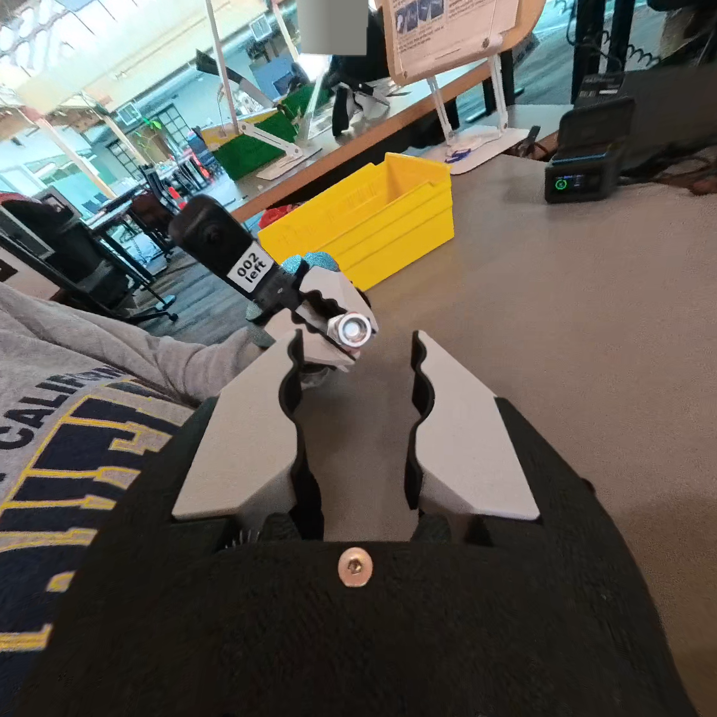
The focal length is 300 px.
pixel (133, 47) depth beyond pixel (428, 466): 166 in.
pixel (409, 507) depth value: 10 in.
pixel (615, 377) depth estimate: 10 in.
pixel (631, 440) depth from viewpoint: 8 in.
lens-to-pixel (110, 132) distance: 194 in.
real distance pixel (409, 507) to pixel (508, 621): 8 in.
